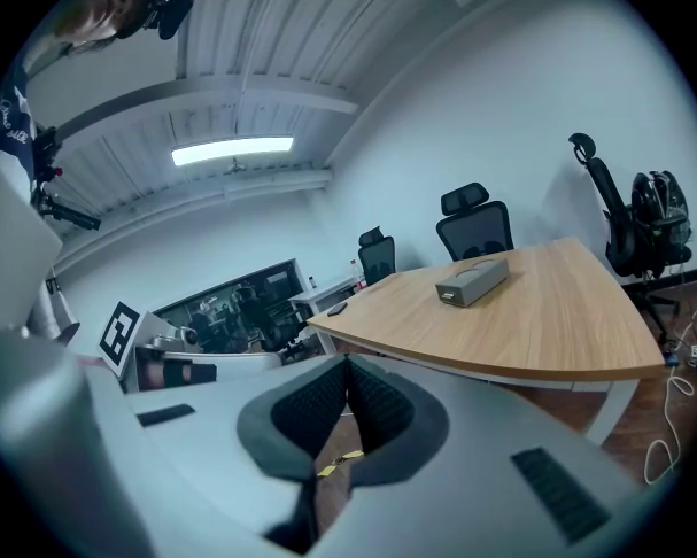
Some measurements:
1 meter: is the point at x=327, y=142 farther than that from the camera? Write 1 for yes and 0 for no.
1
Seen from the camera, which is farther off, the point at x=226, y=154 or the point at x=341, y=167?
point at x=341, y=167
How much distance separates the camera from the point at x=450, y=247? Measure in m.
1.16
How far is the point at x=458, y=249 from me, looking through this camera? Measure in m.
1.13
